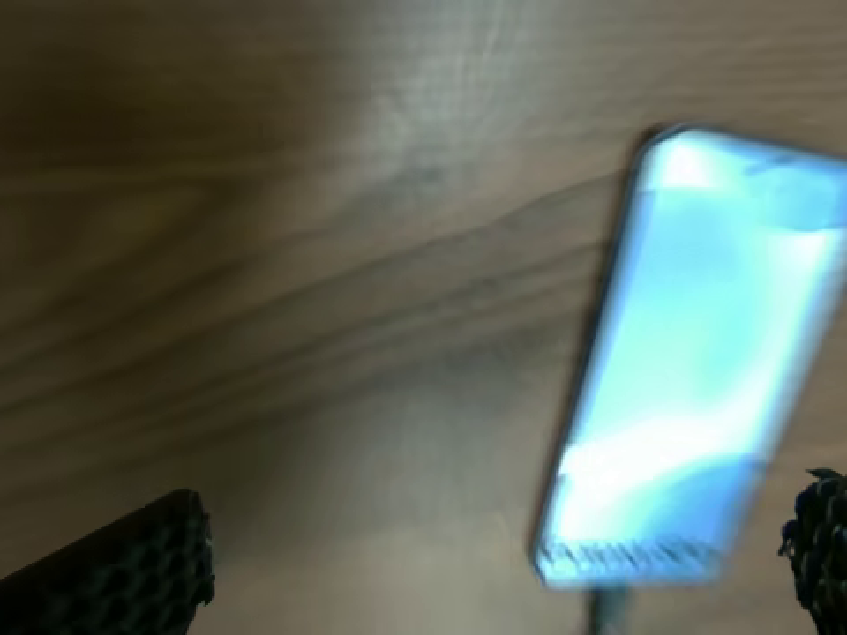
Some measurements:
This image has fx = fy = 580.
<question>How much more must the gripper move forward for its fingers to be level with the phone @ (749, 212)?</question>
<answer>86 mm</answer>
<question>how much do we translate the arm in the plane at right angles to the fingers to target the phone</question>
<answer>right 75 mm / up 28 mm</answer>
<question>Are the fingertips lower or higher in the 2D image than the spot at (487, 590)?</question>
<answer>higher</answer>
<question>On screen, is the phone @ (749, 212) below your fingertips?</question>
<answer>no</answer>
